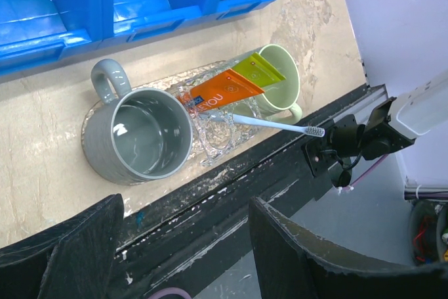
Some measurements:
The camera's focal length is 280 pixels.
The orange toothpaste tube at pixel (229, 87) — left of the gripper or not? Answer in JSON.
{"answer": false}
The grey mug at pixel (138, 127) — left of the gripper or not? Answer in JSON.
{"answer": true}
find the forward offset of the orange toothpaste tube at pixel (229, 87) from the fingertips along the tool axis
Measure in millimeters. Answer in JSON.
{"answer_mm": 153}
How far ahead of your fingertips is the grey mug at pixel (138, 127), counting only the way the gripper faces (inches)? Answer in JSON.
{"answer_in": 7.1}
